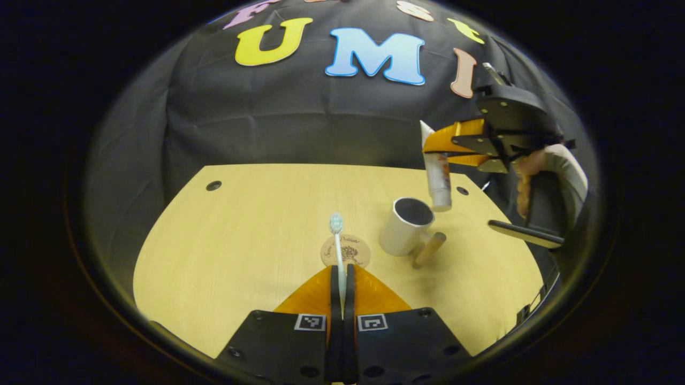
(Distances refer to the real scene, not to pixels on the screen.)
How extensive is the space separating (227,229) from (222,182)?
243 millimetres

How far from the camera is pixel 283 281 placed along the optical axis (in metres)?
0.261

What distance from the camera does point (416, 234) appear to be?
27.8 centimetres

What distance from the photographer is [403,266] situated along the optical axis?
0.308m

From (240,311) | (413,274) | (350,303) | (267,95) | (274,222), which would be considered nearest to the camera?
(350,303)

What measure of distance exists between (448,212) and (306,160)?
1.878 ft

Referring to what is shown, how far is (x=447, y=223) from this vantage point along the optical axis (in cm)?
41.3

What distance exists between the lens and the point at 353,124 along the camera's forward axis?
599 millimetres

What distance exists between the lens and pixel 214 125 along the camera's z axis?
0.510 m

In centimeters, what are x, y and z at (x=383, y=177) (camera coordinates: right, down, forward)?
(14.1, -8.1, 57.9)

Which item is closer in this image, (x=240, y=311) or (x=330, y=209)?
(x=240, y=311)

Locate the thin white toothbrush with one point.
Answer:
[338, 248]

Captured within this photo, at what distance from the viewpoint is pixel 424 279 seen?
280mm

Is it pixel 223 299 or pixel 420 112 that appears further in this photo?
pixel 420 112

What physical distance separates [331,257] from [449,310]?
0.277 meters

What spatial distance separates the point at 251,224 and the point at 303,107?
0.487m

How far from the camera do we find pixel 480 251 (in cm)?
32.9

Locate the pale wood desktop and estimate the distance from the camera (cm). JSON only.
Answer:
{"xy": [241, 235], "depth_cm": 32.8}

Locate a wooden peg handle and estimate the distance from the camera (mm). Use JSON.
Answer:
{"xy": [429, 250], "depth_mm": 247}

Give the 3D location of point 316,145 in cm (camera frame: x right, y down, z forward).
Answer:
(-10.3, -23.6, 64.3)
